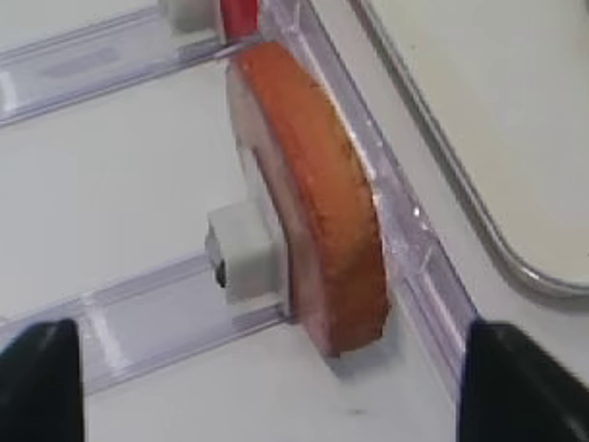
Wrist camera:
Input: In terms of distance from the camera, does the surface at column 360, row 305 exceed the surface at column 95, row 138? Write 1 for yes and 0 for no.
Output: 0
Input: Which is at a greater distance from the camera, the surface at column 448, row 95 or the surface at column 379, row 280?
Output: the surface at column 448, row 95
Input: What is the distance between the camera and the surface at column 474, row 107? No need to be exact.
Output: 14in
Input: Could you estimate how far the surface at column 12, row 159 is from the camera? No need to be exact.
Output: 14in
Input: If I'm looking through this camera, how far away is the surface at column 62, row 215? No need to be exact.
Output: 14in
